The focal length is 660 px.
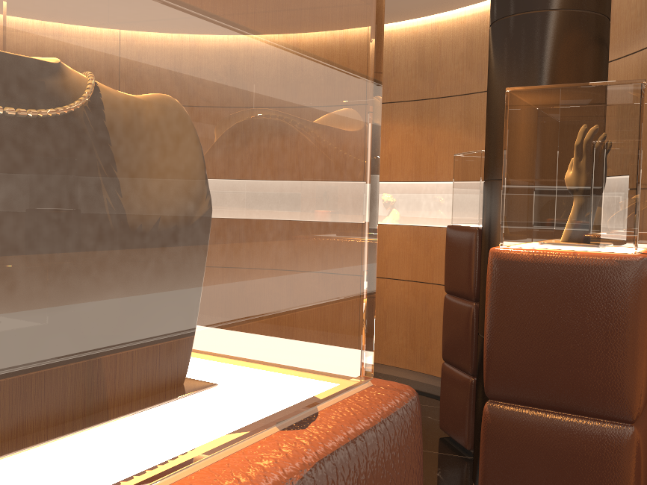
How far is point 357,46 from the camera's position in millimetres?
397

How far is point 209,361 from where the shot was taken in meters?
0.30

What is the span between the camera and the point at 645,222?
2042 millimetres

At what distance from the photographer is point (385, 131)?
626 cm

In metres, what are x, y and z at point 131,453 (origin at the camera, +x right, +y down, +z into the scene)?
(-0.07, 0.08, 0.26)

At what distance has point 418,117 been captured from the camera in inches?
237

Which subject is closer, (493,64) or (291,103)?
(291,103)

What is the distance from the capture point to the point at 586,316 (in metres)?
1.92

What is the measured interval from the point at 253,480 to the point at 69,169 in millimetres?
153

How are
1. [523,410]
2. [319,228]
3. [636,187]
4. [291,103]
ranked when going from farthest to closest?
1. [523,410]
2. [636,187]
3. [319,228]
4. [291,103]

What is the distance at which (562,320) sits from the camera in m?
1.95

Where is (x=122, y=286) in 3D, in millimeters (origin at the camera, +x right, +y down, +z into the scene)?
(-75, 16, 250)

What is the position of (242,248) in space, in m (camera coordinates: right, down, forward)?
(-0.04, 0.00, 0.31)

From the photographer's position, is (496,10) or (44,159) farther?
(496,10)

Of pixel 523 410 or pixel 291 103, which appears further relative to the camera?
pixel 523 410

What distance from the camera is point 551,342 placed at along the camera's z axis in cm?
197

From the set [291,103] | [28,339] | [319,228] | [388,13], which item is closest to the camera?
[28,339]

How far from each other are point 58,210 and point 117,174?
0.09ft

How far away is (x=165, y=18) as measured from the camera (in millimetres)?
261

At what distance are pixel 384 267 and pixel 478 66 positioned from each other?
6.64 ft

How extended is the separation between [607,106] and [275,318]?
1840mm

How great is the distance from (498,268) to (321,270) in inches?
69.7

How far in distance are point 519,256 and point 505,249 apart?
50 mm
